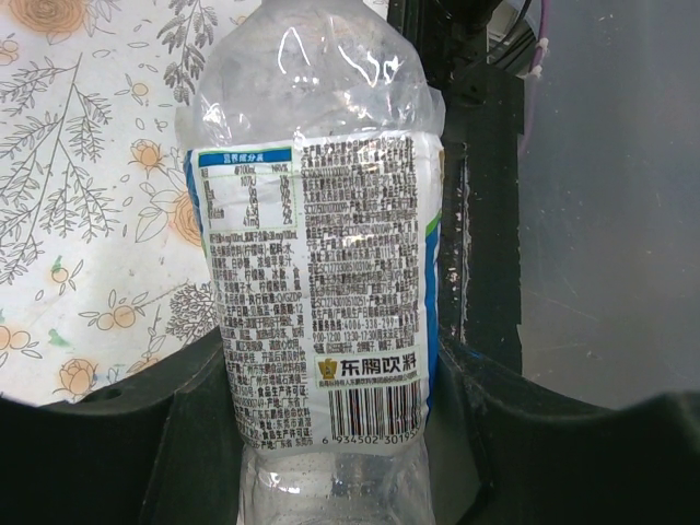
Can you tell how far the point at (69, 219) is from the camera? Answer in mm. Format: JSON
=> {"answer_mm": 249}
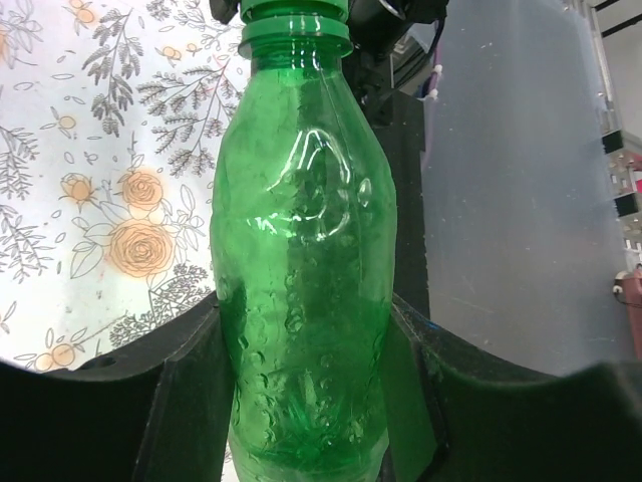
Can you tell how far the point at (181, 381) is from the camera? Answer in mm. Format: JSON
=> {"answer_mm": 81}
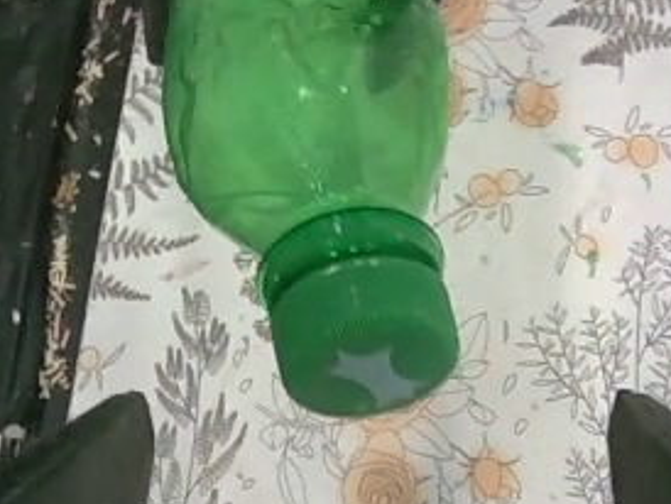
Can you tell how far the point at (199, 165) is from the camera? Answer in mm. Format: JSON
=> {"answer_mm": 180}
